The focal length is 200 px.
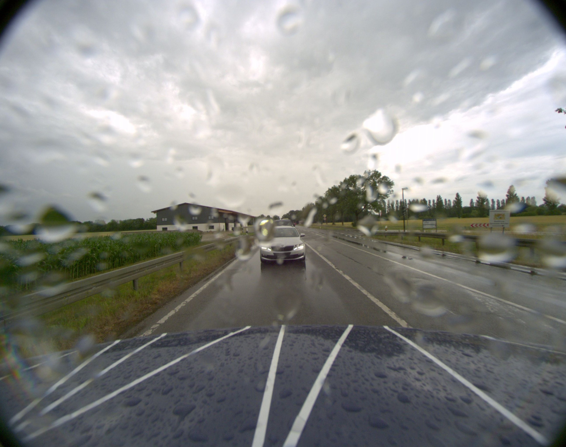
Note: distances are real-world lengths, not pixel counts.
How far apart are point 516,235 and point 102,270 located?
30.9 meters

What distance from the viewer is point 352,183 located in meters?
46.1

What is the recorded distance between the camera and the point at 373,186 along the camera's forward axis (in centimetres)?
4238

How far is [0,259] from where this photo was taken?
8300 millimetres

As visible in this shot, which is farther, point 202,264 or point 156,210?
point 156,210

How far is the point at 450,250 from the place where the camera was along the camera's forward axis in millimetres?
10384

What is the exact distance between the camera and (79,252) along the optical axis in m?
10.8

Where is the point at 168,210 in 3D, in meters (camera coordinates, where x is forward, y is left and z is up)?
(70.25, 40.92, 5.42)

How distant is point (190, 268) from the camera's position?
283 inches

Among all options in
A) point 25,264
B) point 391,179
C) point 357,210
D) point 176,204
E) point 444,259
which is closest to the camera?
point 25,264

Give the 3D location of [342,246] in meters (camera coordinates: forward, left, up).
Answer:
(13.03, -3.85, -1.34)

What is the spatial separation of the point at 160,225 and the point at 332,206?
2345 inches

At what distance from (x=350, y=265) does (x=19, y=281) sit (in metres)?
13.0

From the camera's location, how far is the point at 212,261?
28.6ft

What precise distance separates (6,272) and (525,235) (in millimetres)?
31785

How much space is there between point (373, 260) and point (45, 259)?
14.0 m

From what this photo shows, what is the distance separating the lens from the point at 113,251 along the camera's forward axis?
11909 millimetres

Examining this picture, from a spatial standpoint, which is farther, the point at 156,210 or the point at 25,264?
the point at 156,210

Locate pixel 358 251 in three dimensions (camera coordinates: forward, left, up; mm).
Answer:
(10636, -3953, -1384)

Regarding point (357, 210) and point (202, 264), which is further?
point (357, 210)

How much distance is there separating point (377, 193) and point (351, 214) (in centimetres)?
1578

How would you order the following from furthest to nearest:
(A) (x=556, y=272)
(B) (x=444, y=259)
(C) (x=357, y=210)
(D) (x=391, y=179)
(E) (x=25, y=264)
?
(C) (x=357, y=210)
(D) (x=391, y=179)
(B) (x=444, y=259)
(E) (x=25, y=264)
(A) (x=556, y=272)

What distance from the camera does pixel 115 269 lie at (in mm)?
12002
